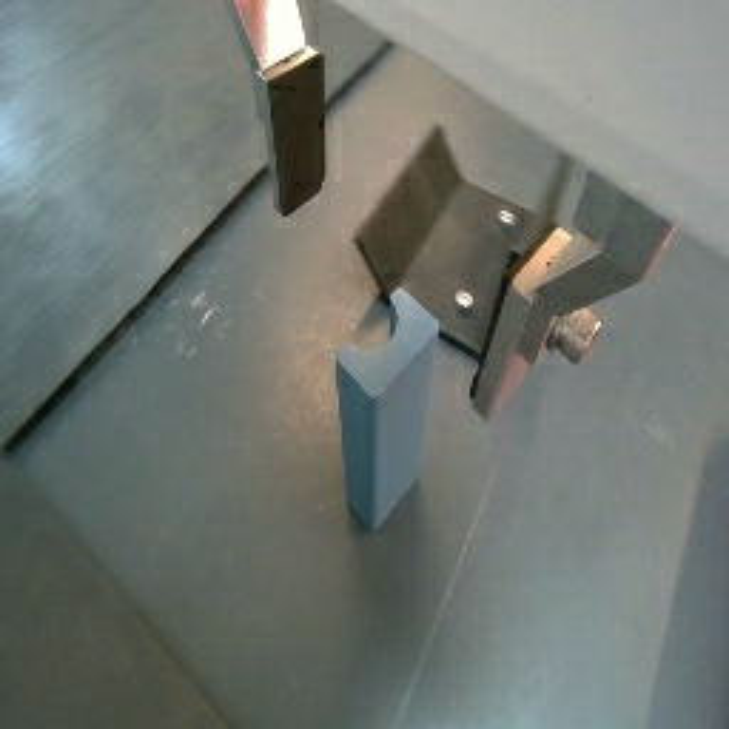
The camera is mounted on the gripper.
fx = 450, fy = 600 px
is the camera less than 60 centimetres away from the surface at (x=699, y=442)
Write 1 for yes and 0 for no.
1

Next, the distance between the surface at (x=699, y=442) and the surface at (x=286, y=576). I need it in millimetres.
247

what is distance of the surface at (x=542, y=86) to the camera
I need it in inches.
2.6

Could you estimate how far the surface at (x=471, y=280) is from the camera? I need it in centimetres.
31.6

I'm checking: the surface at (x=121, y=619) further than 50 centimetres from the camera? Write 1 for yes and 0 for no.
0

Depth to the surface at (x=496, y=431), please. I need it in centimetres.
27.0

